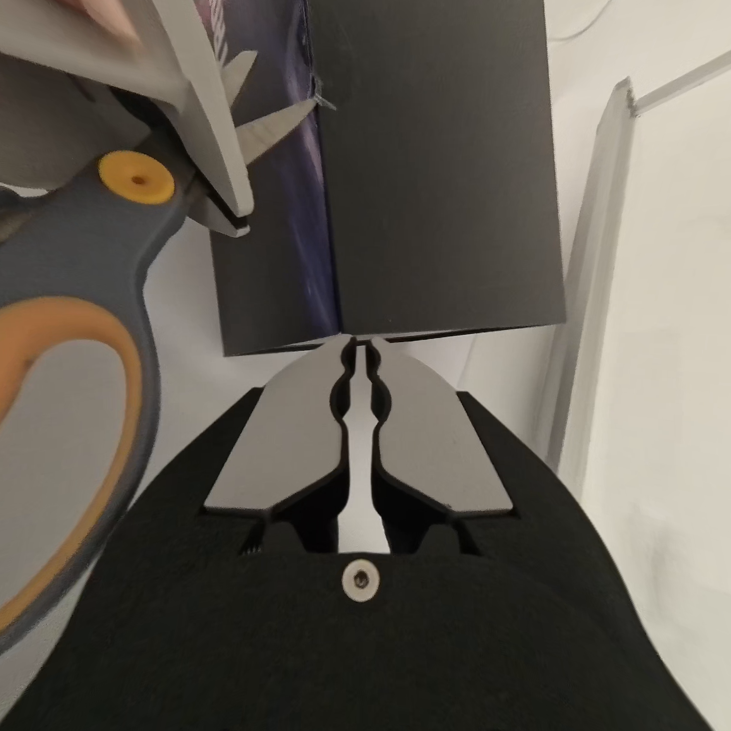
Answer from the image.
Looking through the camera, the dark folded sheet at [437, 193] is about 19cm away.
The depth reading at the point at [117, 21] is 7cm.
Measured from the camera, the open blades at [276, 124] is 12cm away.
